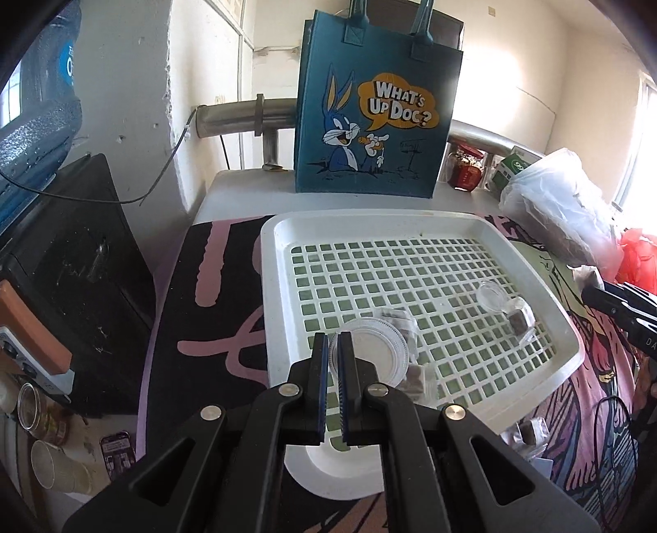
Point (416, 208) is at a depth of 39 cm.
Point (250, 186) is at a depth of 38 cm.
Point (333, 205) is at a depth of 37 cm.
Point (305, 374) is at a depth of 9 cm.
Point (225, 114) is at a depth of 34 cm.
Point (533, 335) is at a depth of 20 cm.
